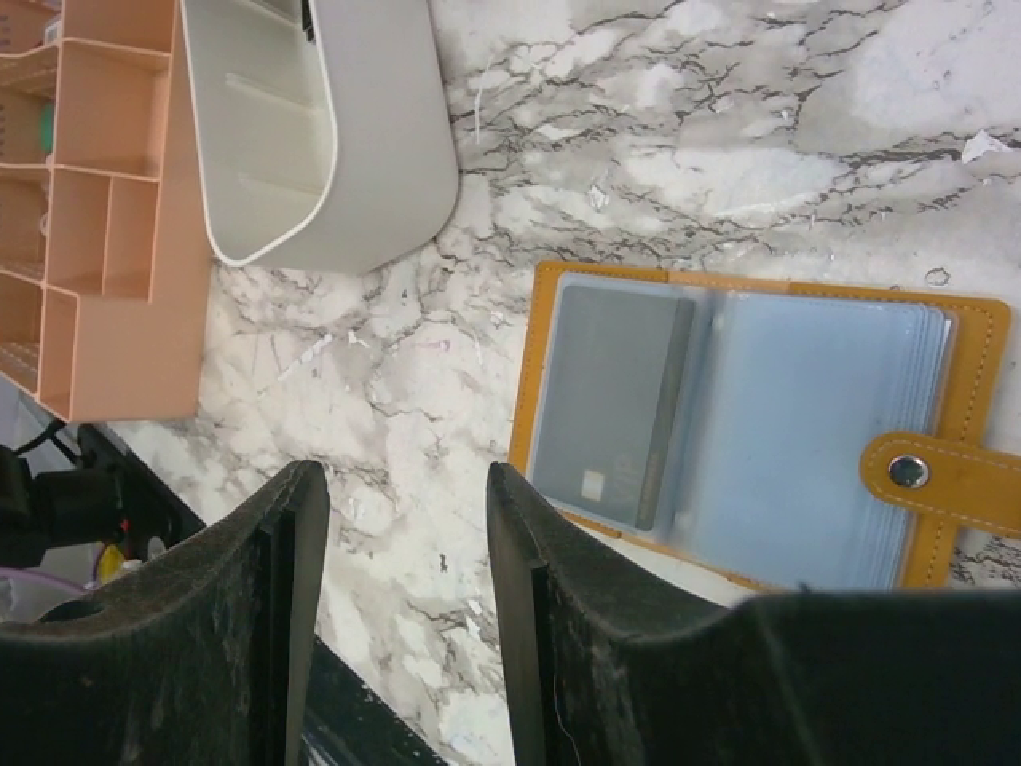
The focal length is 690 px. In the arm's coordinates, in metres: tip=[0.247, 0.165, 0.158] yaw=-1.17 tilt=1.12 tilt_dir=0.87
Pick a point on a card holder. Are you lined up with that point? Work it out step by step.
Card holder: at (835, 375)
Going straight down, the gripper lands at: (675, 452)
Error right in the image ≈ 0.052 m
Error up in the image ≈ 0.025 m
Image right, in the arm's axes = (cos(yaw), sin(yaw)) = (cos(-1.17), sin(-1.17)) = (0.390, -0.921)
Image up, in the arm's axes = (-sin(yaw), cos(yaw)) = (0.921, 0.390)
Move = error right × image right + error up × image up = 0.052 × (0.390, -0.921) + 0.025 × (0.921, 0.390) = (0.043, -0.038) m
Target = tip + move = (0.247, 0.165) + (0.043, -0.038) = (0.290, 0.127) m
Length of the move = √(0.043² + (-0.038)²) = 0.057 m
Lined up (within 0.02 m)? 0.057 ≥ 0.02, so no
